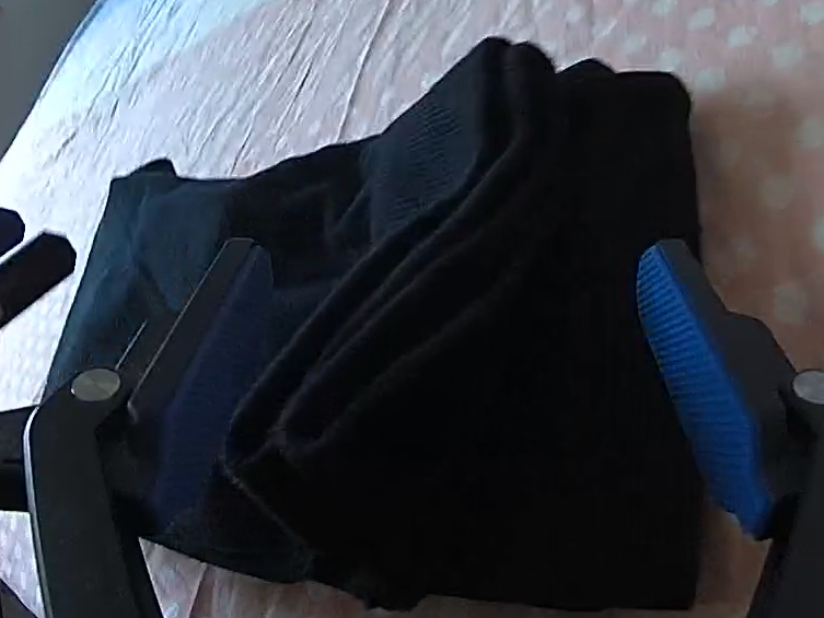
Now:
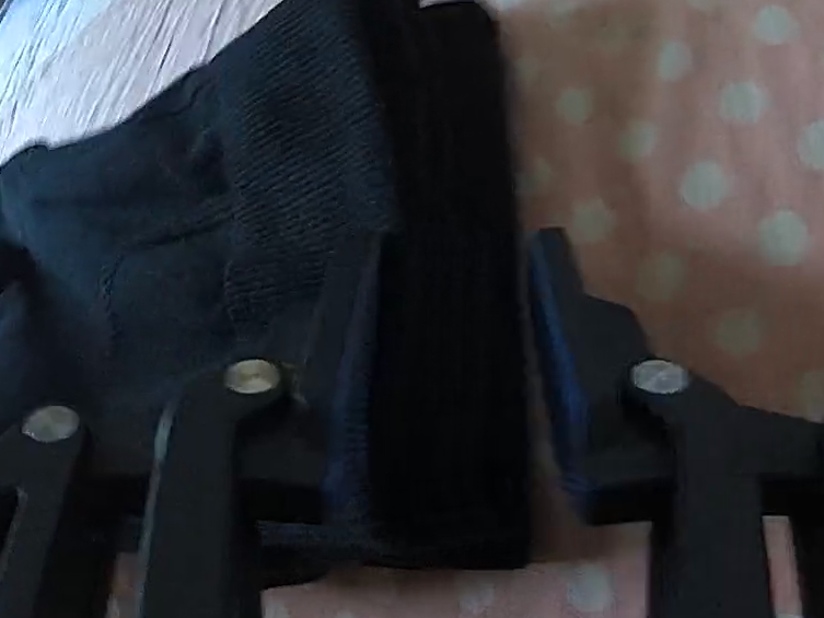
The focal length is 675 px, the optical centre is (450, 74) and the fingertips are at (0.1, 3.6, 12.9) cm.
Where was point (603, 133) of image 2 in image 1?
[803, 221]
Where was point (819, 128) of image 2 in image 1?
out of view
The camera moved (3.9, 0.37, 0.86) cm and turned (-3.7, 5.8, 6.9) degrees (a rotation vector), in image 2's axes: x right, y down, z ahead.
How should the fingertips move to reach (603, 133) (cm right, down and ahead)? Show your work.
Match in image 1: (803, 221)
Lens distortion: too large to triangulate
Estimated depth ≈ 14.3 cm
Right of the camera = (x − centre x) × depth ÷ focal length = (603 − 450) × 14.3 ÷ 675 = 3.2 cm
Down from the camera = (y − centre y) × depth ÷ focal length = (133 − 74) × 14.3 ÷ 675 = 1.2 cm
From the fingertips = (right, down, depth) − fingertips = (3.2, 1.2, 14.3) − (0.1, 3.6, 12.9) = (3.1, -2.4, 1.4) cm
Between the fingers? no
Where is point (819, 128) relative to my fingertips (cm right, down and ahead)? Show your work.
Match in image 1: out of view, so can't triangulate
Estimated depth ≈ 11.3 cm
Right of the camera ≈ 6.9 cm
Down from the camera ≈ 1.0 cm
From the fingertips = (right, down, depth) − fingertips = (6.9, 1.0, 11.3) − (0.1, 3.6, 12.9) = (6.8, -2.6, -1.6) cm
Between the fingers? no
